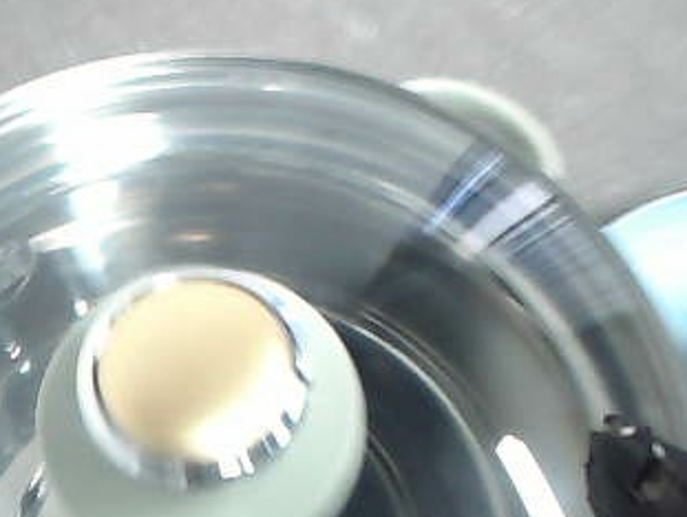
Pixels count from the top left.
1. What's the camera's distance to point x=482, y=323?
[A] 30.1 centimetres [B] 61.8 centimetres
[A] 30.1 centimetres
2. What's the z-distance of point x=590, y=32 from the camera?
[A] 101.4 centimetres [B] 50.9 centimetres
[B] 50.9 centimetres
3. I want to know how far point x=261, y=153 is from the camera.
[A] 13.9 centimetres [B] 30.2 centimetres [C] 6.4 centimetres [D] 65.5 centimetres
[B] 30.2 centimetres
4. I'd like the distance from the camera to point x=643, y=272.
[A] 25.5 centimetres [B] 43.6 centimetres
[B] 43.6 centimetres
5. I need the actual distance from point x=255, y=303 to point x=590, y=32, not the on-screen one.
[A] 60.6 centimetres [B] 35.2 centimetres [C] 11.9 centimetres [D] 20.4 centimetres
[B] 35.2 centimetres
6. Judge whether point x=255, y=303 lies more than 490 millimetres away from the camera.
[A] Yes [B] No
[B] No
